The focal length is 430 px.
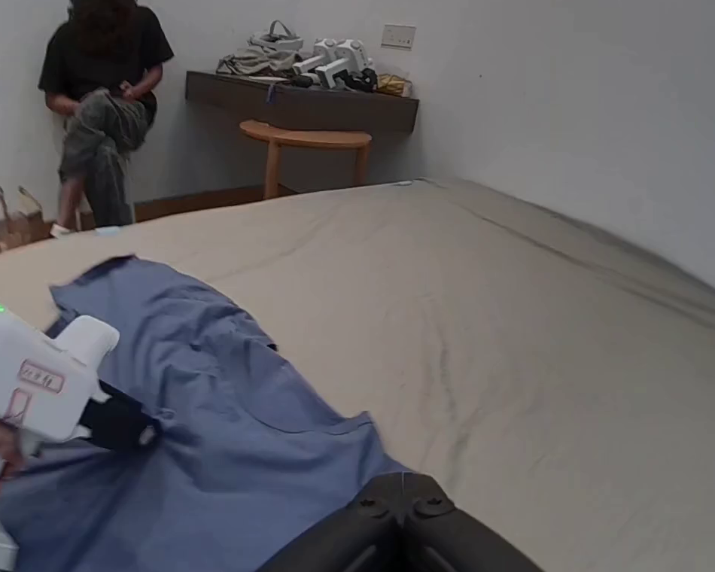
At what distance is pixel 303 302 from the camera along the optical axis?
0.646 metres

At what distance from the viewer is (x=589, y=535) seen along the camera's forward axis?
32.9 centimetres

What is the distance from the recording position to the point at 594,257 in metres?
0.994

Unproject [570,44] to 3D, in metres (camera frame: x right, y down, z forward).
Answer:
(0.651, -0.774, 1.097)

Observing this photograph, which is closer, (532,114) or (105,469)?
(105,469)

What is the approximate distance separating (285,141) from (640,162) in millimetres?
1052

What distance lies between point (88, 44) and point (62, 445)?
1509 millimetres

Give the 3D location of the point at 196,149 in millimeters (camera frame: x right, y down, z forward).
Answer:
(-841, -702, 2058)

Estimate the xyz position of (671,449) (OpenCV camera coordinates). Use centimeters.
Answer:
(40.6, 21.6, 42.8)

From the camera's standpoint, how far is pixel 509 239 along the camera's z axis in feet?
3.329

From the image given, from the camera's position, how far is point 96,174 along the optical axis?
3.964 feet

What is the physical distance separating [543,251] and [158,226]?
0.893 meters

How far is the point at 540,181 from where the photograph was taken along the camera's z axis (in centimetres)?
130.7

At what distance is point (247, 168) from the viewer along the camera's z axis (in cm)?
229.1

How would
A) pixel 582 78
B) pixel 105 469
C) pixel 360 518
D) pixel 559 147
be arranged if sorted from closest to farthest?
pixel 360 518 → pixel 105 469 → pixel 582 78 → pixel 559 147

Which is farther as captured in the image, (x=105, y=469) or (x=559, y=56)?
(x=559, y=56)

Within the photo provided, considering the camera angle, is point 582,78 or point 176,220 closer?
point 176,220

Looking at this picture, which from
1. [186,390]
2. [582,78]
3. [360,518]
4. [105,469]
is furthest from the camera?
[582,78]

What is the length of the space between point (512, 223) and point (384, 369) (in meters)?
0.759

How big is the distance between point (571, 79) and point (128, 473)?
1.447 metres

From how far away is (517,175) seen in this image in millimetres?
1366

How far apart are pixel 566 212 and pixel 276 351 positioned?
1.112m

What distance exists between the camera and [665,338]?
0.683m
